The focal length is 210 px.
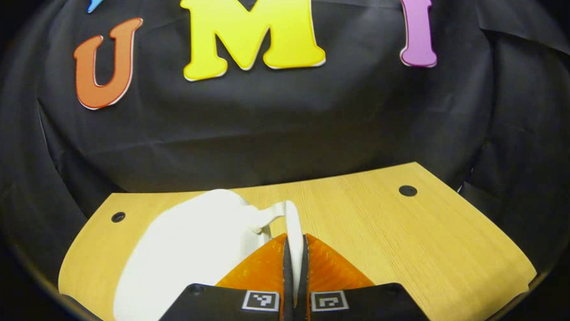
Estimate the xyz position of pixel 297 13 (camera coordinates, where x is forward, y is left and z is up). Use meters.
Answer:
(0.360, -0.022, 0.386)

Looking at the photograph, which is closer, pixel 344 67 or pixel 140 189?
pixel 344 67

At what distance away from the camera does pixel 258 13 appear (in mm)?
356

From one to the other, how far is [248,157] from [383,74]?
0.431m

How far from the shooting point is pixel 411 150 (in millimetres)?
574

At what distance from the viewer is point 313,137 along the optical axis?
51.5 cm

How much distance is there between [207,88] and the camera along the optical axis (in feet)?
1.417

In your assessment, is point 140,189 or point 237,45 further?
point 140,189

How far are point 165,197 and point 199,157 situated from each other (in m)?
0.191

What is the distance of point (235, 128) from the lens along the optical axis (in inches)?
19.04

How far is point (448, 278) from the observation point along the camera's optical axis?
0.716ft

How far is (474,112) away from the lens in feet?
1.526

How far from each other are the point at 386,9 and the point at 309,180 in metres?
0.604

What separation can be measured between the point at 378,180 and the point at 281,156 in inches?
11.27

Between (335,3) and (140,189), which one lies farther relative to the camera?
(140,189)

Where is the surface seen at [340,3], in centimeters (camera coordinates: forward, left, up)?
(35.0, -12.6, 43.6)

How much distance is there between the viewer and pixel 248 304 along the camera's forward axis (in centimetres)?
5.9
